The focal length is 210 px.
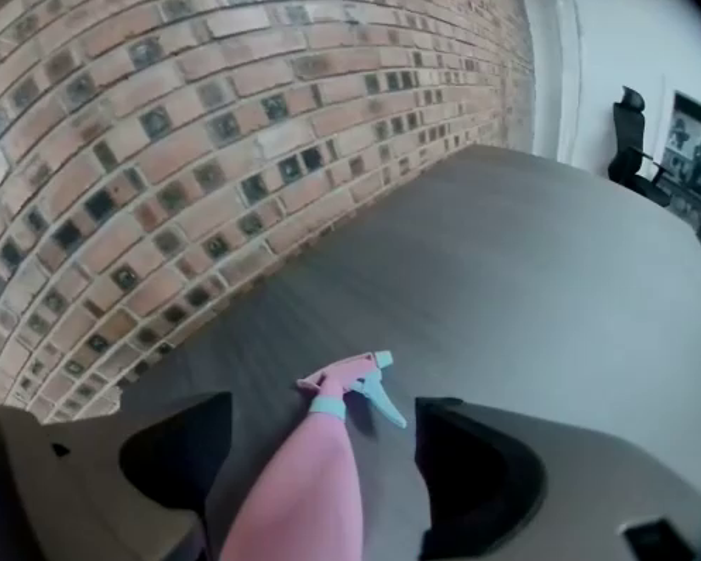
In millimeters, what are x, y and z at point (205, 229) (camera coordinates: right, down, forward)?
(-262, -98, 330)

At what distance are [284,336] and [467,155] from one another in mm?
741

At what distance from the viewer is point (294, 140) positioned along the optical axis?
1.210 ft

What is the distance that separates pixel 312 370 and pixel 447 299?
0.181m

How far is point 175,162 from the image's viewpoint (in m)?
0.249

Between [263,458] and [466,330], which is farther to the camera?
[466,330]

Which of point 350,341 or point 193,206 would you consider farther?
point 193,206

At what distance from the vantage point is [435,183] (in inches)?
18.85

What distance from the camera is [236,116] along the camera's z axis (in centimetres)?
28.0

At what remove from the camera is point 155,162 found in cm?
22.7

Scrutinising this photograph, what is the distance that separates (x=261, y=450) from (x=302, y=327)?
0.149 metres

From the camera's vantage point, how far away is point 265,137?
331mm

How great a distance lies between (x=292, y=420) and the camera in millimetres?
181

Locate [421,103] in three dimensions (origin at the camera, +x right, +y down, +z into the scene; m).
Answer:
(0.229, -0.535, 0.541)

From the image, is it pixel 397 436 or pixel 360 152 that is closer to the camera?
pixel 397 436

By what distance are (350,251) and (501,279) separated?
22.5 centimetres

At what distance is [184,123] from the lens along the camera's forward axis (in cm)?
23.1
